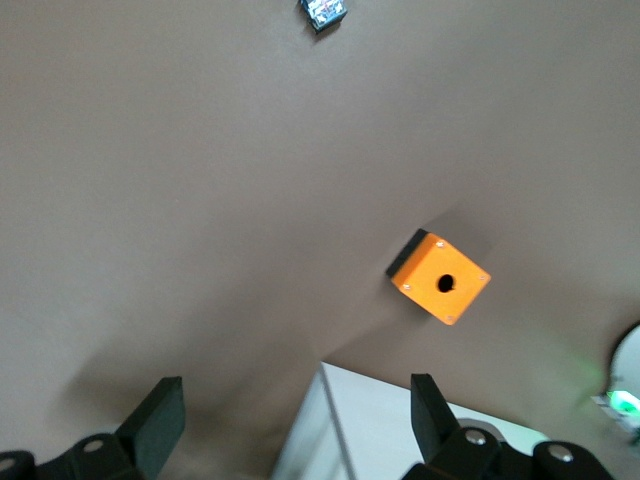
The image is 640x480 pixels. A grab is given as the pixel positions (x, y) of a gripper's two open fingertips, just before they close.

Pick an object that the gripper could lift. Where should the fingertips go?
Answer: [[406, 299], [460, 246]]

